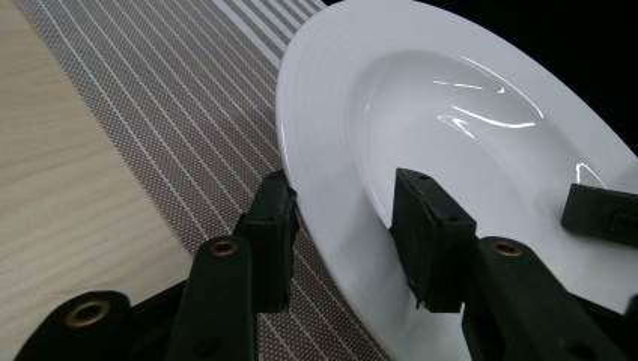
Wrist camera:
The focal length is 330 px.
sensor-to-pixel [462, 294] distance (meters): 0.075
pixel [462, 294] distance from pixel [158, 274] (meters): 0.143
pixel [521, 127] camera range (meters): 0.190
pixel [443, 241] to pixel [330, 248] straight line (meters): 0.030
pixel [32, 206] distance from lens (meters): 0.157
